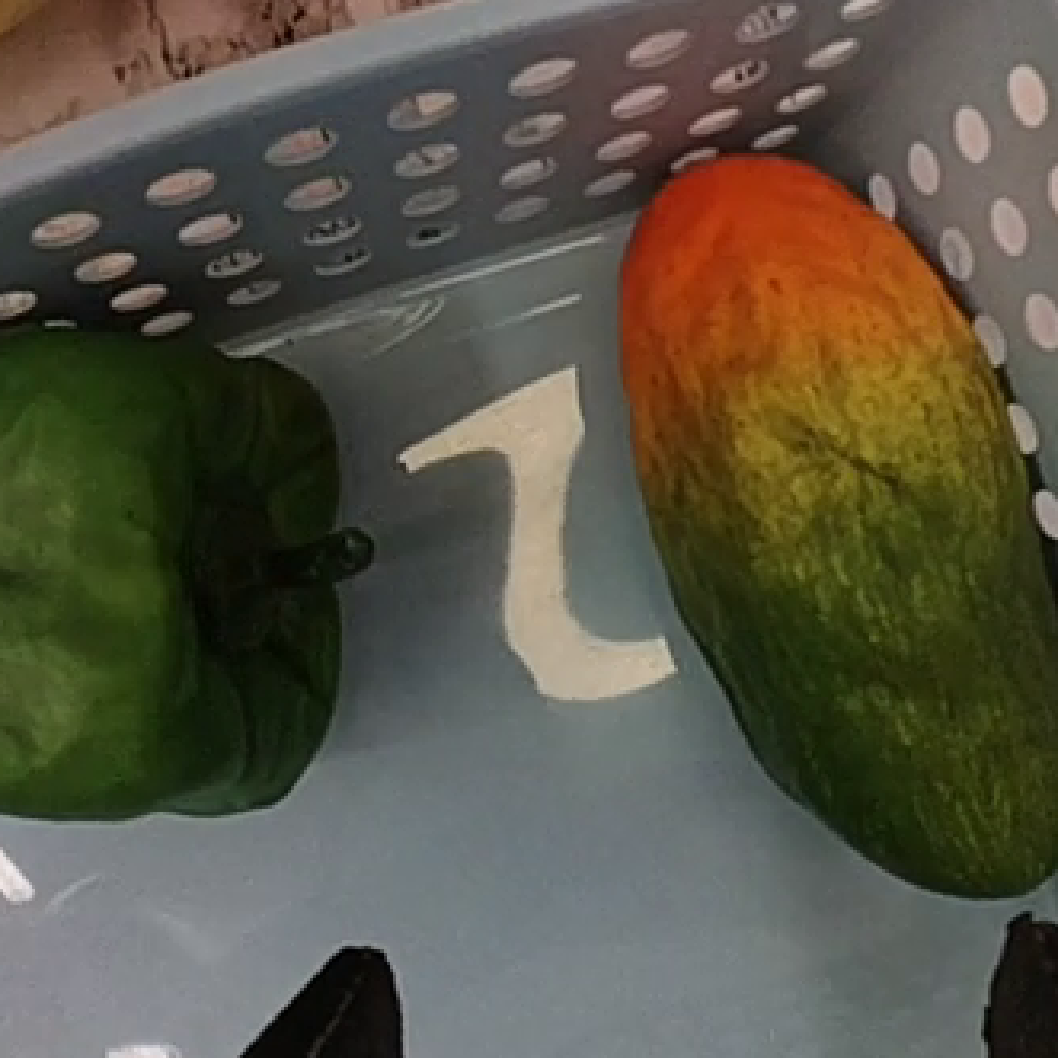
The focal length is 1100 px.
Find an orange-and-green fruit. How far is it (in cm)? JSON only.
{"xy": [832, 471], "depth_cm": 14.2}
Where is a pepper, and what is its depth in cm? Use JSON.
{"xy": [55, 557], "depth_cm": 11.1}
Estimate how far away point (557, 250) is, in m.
0.192
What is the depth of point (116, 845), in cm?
16.9
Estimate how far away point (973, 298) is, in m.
0.170
